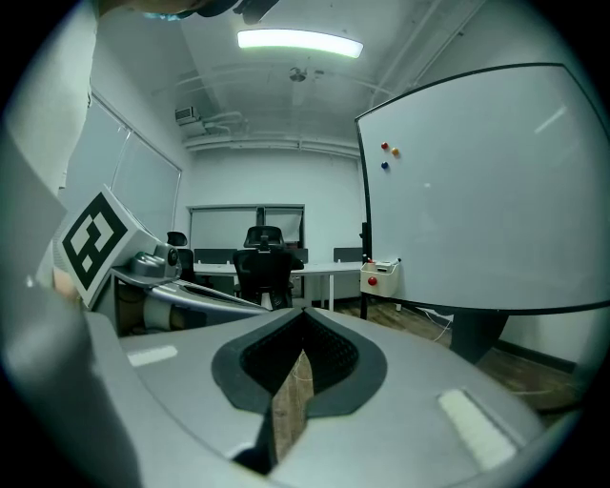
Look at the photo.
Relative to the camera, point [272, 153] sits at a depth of eight feet.
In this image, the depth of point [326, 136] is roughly seven feet.
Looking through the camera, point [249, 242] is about four feet away.
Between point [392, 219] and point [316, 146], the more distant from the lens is point [316, 146].
